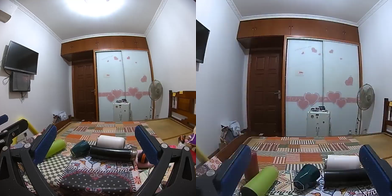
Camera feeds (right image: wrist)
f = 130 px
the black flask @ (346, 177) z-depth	34.2 centimetres
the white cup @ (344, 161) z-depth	41.4 centimetres
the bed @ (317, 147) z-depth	120.4 centimetres
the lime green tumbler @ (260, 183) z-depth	32.4 centimetres
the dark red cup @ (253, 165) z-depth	38.9 centimetres
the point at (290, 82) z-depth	238.0 centimetres
